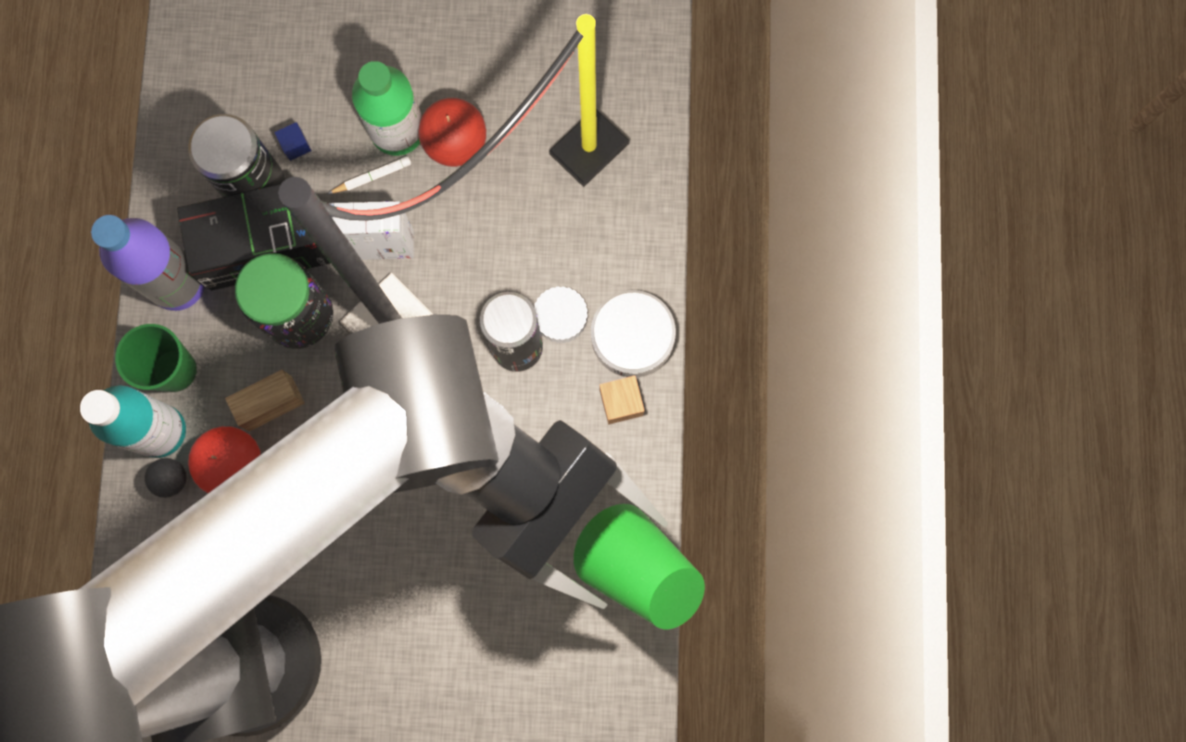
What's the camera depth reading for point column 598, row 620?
It's roughly 1.26 m from the lens.

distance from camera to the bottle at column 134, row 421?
1.17 m or so.

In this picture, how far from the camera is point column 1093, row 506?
Looks like 2.19 m.

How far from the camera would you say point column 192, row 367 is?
It's 1.28 m away.

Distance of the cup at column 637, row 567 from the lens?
The depth is 1.11 m.

